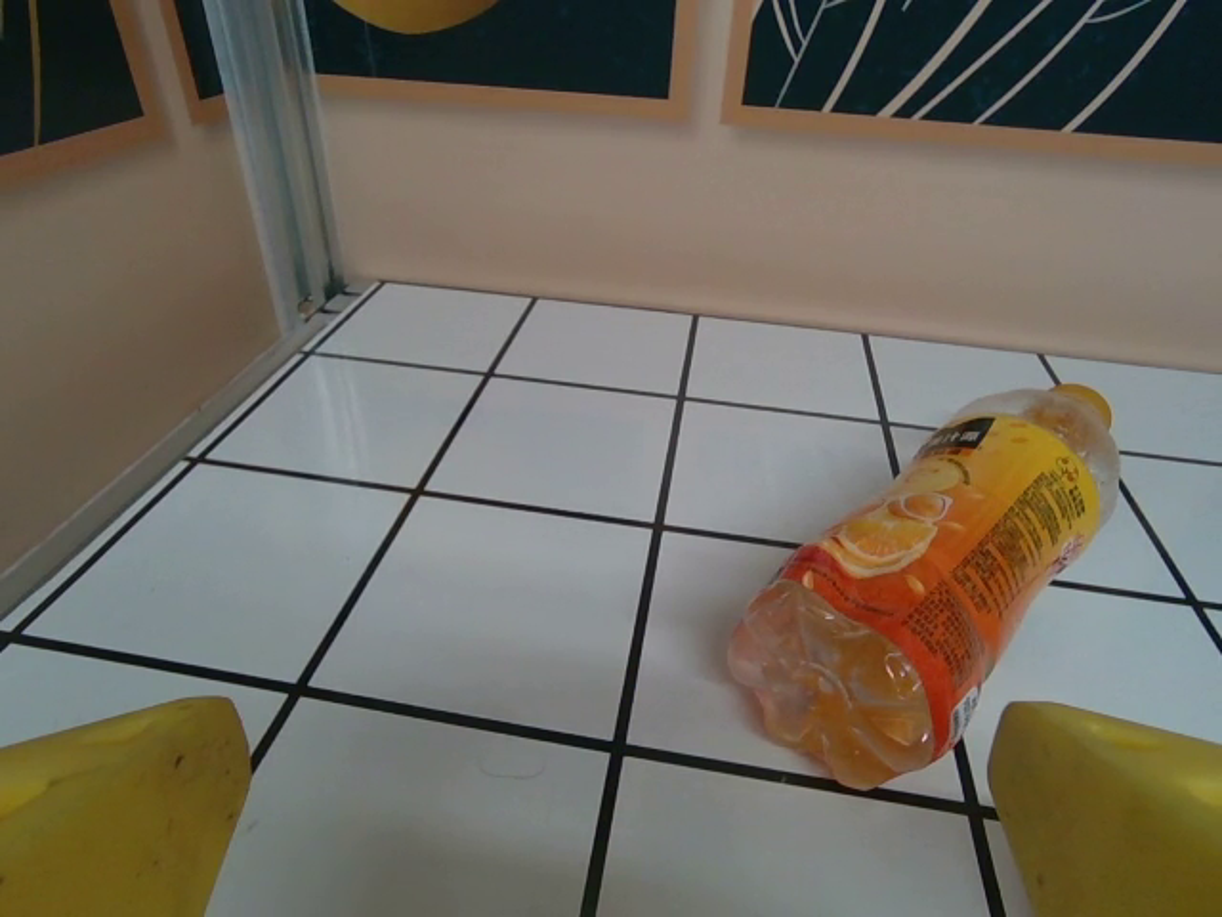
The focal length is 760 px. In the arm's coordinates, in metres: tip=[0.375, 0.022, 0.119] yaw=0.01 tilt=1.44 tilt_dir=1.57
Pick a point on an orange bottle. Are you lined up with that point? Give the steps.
Orange bottle: at (936, 583)
Spot straight below the gripper: below the picture
Gap right in the picture: about 0.085 m
Gap up in the picture: about 0.084 m
Picture right, in the arm's axes = (cos(yaw), sin(yaw)) = (cos(0.01), sin(0.01)) = (1.000, 0.010)
Picture up, in the arm's axes = (-sin(yaw), cos(yaw)) = (-0.010, 1.000)
Move = gap right * picture right + gap up * picture up = 0.085 * (1.000, 0.010) + 0.084 * (-0.010, 1.000) = (0.084, 0.085) m
Target = tip + move = (0.375, 0.022) + (0.084, 0.085) = (0.459, 0.107) m
Distance to move = sqrt(0.084^2 + 0.085^2) = 0.120 m
Lined up (within 0.02 m)? 0.120 >= 0.02, so no
